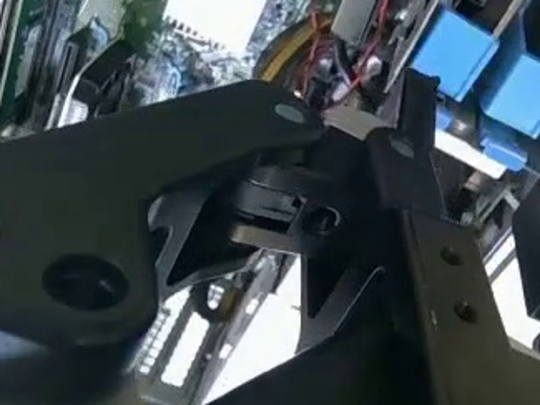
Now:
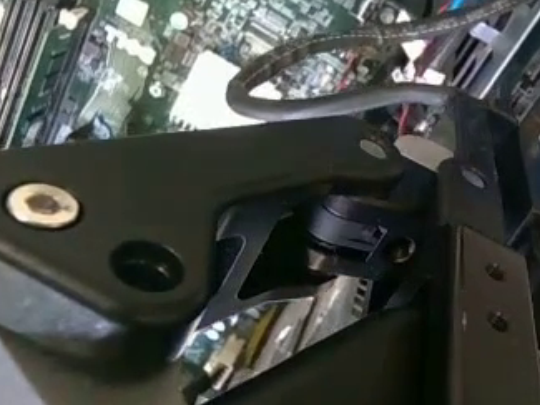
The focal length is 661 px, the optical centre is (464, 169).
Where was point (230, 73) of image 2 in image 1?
out of view
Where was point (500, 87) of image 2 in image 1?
out of view
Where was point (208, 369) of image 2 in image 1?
hidden
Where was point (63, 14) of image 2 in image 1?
out of view
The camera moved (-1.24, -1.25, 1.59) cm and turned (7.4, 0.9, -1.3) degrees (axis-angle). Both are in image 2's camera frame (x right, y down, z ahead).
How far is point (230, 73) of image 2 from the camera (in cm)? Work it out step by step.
Same point in image 1: out of view, so can't triangulate
Depth ≈ 33.2 cm
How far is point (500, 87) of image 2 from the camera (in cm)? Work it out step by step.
Same point in image 1: out of view, so can't triangulate
Depth ≈ 20.2 cm
